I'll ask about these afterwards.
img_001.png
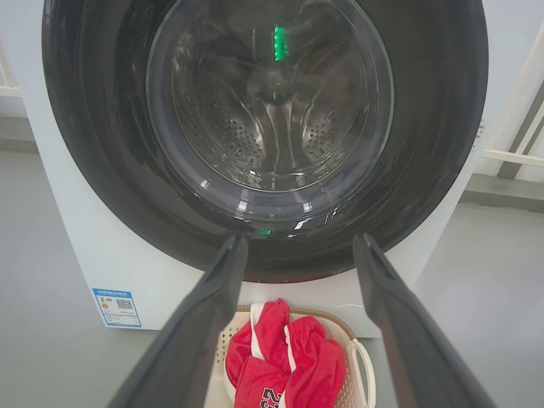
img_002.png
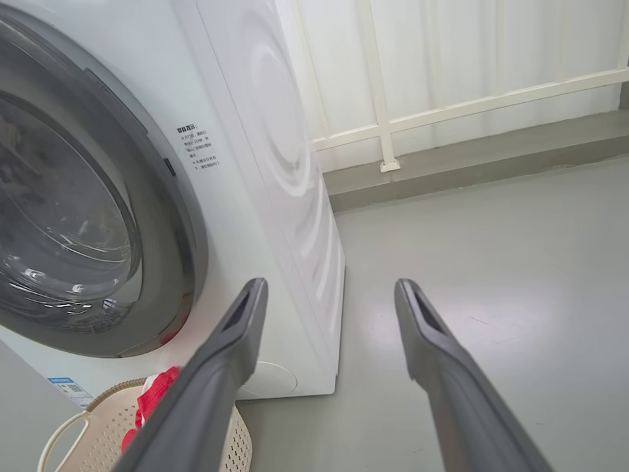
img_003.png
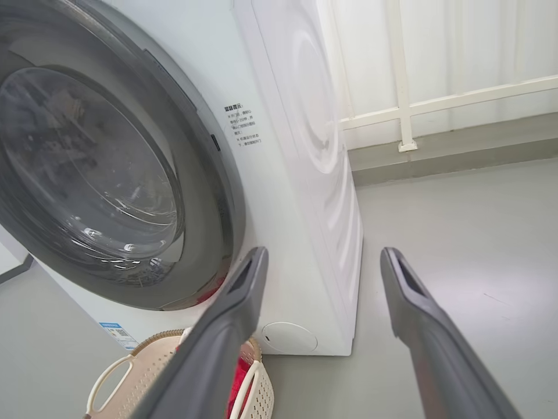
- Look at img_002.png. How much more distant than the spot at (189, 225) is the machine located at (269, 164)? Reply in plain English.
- Approximately 7.1cm.
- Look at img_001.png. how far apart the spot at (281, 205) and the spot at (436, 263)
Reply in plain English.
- My estimate is 70.2cm.
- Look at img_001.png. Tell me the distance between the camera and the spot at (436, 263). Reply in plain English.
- 86.8cm from the camera.
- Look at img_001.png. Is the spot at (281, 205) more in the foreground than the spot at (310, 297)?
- yes
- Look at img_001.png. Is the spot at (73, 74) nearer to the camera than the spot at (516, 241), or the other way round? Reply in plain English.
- Going with the spot at (73, 74).
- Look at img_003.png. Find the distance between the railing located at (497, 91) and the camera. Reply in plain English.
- Depth: 96.0cm.
